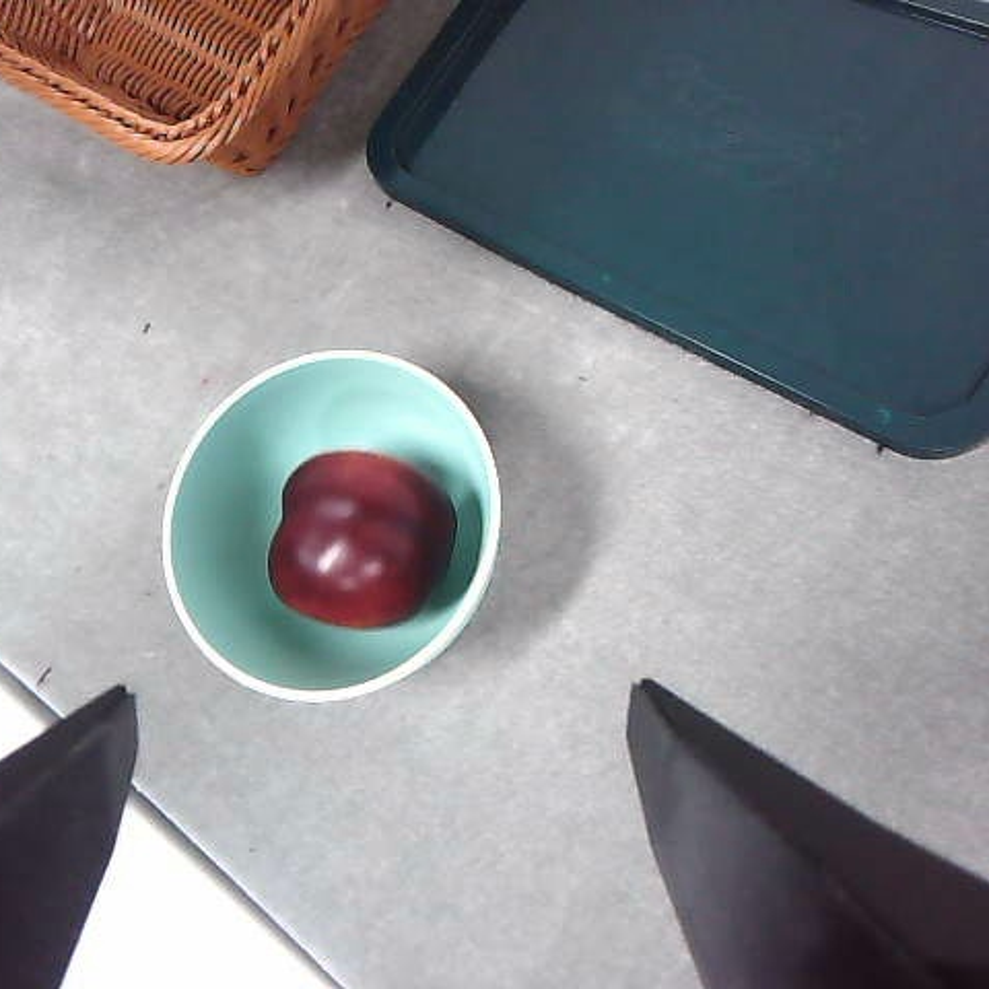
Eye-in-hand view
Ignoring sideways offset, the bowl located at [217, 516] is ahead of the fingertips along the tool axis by 22 centimeters.
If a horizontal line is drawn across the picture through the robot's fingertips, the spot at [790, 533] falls above it.
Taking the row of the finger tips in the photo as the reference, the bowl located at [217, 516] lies above it.
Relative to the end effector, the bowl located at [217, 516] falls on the left.
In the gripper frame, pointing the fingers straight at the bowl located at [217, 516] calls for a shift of 6 centimeters left and 6 centimeters down.
